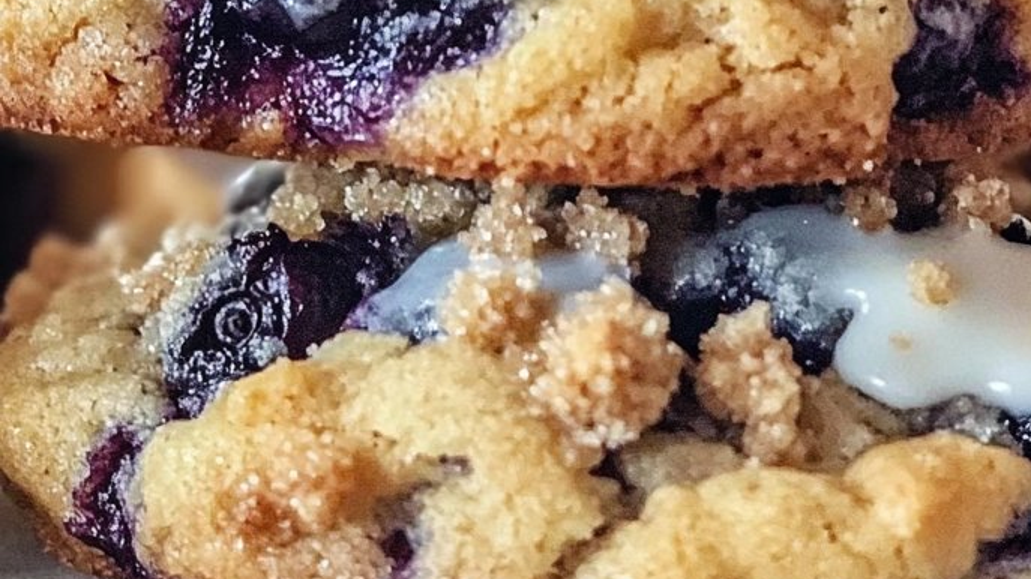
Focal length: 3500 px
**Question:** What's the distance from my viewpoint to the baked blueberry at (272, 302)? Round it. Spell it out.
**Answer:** Twenty-one centimetres

